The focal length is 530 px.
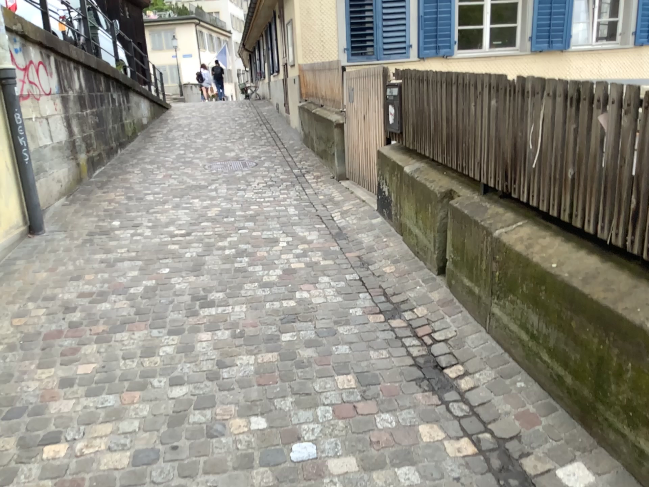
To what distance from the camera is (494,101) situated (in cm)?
273

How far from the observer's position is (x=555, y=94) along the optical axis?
2221 mm

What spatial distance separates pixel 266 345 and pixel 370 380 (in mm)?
616

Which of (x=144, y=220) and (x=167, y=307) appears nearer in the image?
(x=167, y=307)

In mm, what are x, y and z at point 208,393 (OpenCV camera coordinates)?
(-502, 675, 2418)

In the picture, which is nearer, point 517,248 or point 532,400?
point 532,400

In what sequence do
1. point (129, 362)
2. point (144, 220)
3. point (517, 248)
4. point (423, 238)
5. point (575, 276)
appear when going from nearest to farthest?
point (575, 276), point (517, 248), point (129, 362), point (423, 238), point (144, 220)

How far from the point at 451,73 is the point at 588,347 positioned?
1.85 metres

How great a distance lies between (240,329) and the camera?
9.76 ft

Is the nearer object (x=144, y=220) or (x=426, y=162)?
(x=426, y=162)

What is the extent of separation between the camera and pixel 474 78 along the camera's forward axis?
291 centimetres

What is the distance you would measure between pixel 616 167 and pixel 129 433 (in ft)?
7.02

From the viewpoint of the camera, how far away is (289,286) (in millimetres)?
3518

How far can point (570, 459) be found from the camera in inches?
76.2

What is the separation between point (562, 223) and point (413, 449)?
3.98 ft

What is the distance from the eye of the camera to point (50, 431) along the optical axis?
86.6 inches

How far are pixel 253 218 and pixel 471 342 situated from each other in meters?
2.75

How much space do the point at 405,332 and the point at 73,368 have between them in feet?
5.59

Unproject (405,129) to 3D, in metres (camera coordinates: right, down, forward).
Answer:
(0.67, -0.89, 4.15)

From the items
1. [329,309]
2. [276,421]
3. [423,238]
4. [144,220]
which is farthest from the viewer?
[144,220]

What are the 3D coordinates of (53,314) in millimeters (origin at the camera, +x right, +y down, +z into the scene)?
(-1580, 421, 3180)

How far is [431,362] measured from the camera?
8.52ft

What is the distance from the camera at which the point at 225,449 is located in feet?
6.78
